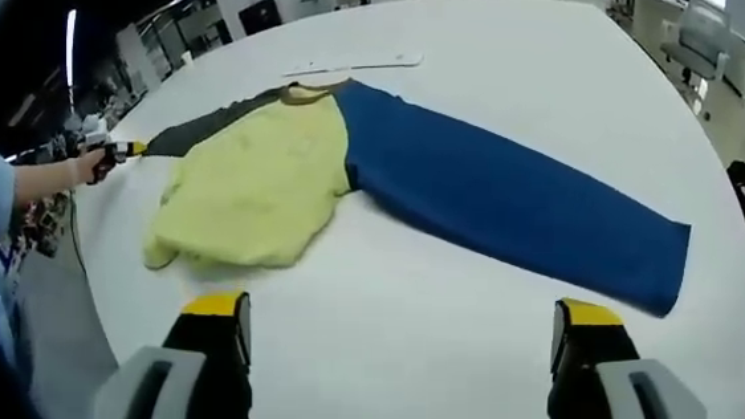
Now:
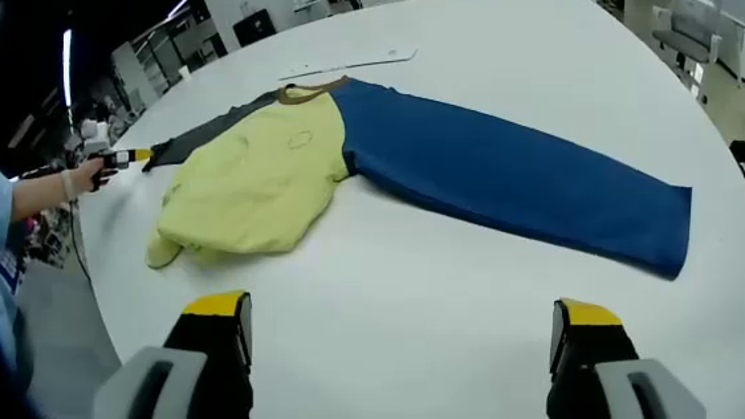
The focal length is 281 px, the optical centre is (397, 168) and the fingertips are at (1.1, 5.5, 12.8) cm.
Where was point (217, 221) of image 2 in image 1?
[216, 228]
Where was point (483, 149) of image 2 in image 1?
[486, 171]
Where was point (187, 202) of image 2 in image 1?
[186, 204]
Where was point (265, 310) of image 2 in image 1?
[265, 319]
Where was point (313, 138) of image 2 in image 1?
[315, 145]
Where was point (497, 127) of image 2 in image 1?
[502, 148]
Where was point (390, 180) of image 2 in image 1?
[392, 199]
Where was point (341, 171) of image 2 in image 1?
[343, 185]
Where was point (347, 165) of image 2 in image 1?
[349, 178]
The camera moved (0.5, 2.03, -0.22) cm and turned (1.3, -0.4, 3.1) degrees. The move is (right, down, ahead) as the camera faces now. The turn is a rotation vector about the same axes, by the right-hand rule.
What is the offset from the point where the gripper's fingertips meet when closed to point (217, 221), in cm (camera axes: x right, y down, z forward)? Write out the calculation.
Same point in image 1: (216, 228)
Lens distortion: too large to triangulate
Estimated depth ≈ 20.8 cm
Right of the camera ≈ -15.9 cm
Down from the camera ≈ 4.7 cm
From the fingertips = (right, down, depth) - fingertips = (-15.9, 4.7, 20.8) - (1.1, 5.5, 12.8) = (-17.0, -0.8, 8.0) cm
Between the fingers? no
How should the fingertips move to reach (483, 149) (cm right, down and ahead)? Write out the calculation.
Same point in image 1: (486, 171)
Lens distortion: small
Corrected for the turn = (486, 171) rotated by (-1.3, 0.4, -3.1) degrees = (488, 173)
Parallax in y = 173 - 149 = 24 px
Pixels from centre = 173 - 168 = 5 px
Depth = (focal length × move down - pixels from centre × move ahead) / parallax = (281 × 2.03 - 5 × (-0.22)) / 24 = (570.43 - (-1.1)) / 24 = 571.53 / 24 = 23.8 cm
Right of the camera ≈ 7.6 cm
Down from the camera ≈ -1.7 cm
From the fingertips = (right, down, depth) - fingertips = (7.6, -1.7, 23.8) - (1.1, 5.5, 12.8) = (6.5, -7.2, 11.0) cm
Between the fingers? no
